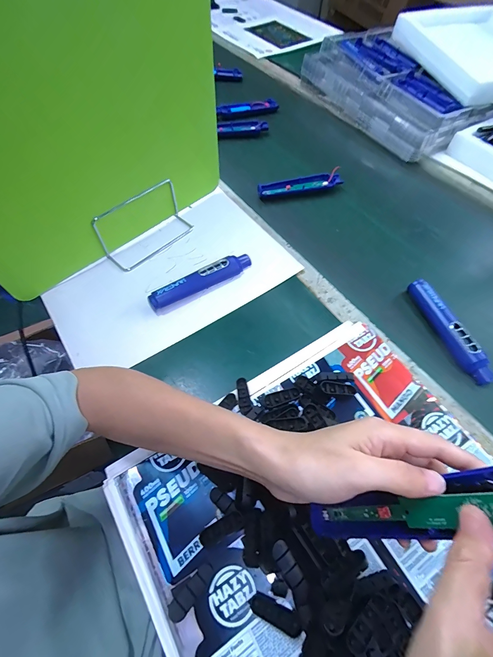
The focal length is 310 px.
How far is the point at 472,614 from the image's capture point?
0.503ft

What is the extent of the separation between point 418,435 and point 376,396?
181 mm

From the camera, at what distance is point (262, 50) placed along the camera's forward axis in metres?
0.984

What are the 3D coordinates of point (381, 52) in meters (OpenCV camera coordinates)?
(0.345, -0.706, 0.782)

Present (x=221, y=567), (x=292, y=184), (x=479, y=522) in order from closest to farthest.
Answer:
(x=479, y=522), (x=221, y=567), (x=292, y=184)

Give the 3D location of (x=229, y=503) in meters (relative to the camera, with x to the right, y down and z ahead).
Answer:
(-0.017, 0.180, 0.315)

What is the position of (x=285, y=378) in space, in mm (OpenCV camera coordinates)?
(51, 65, 402)

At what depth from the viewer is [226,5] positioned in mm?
1172

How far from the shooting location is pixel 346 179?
0.620 m

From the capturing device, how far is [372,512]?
23.5 centimetres

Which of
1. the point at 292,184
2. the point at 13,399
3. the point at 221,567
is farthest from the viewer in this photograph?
the point at 292,184

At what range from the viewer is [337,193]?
24.56 inches

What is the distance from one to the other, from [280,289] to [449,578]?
0.382m

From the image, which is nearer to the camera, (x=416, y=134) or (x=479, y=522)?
(x=479, y=522)

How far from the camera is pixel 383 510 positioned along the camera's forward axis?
0.734ft

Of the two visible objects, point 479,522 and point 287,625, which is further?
point 287,625

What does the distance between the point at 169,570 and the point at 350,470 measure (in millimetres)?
219

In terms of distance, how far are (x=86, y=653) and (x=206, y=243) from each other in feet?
1.752

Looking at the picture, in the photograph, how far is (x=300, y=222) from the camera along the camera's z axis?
69.4cm

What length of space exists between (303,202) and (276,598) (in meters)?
0.633

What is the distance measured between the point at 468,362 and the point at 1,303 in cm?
172.9

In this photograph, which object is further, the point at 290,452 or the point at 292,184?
the point at 292,184

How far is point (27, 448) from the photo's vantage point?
0.259 metres
